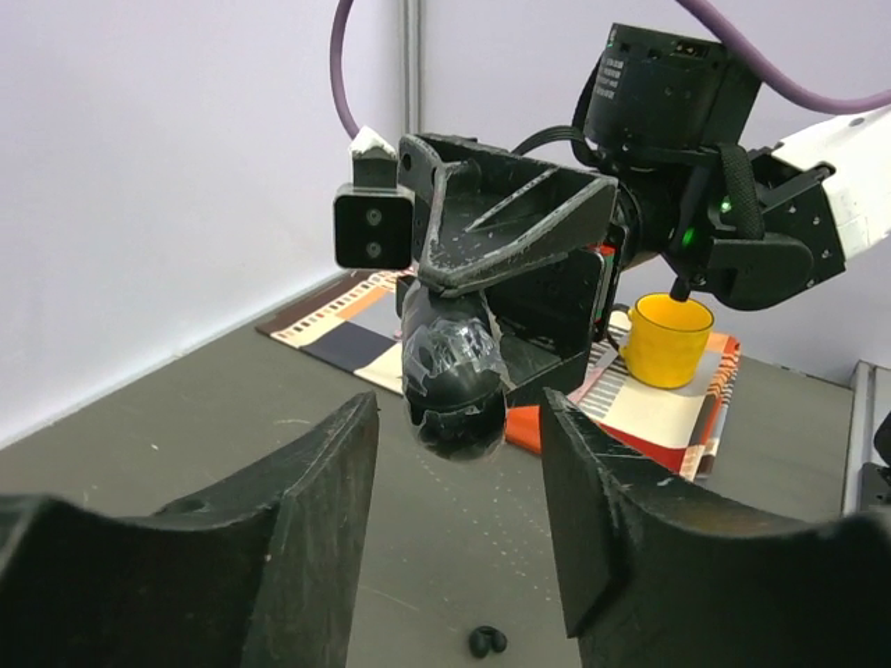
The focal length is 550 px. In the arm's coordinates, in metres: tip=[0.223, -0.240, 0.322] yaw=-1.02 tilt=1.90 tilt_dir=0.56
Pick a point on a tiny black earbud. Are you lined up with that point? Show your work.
Tiny black earbud: at (487, 639)
Spot straight below the gripper: (456, 404)
Error right in the image ≈ 0.023 m
Error up in the image ≈ 0.106 m, ignoring height (the point only appears below the landing spot because of the viewpoint)
Image right, in the arm's axes = (cos(yaw), sin(yaw)) = (cos(-1.02), sin(-1.02)) = (0.523, -0.852)
Image up, in the arm's axes = (-sin(yaw), cos(yaw)) = (0.852, 0.523)
Move = error right × image right + error up × image up = 0.023 × (0.523, -0.852) + 0.106 × (0.852, 0.523) = (0.102, 0.036) m
New position = tip + move = (0.223, -0.240) + (0.102, 0.036) = (0.325, -0.204) m
Distance to move = √(0.102² + 0.036²) = 0.108 m
Lined up (within 0.02 m)? 0.108 ≥ 0.02, so no
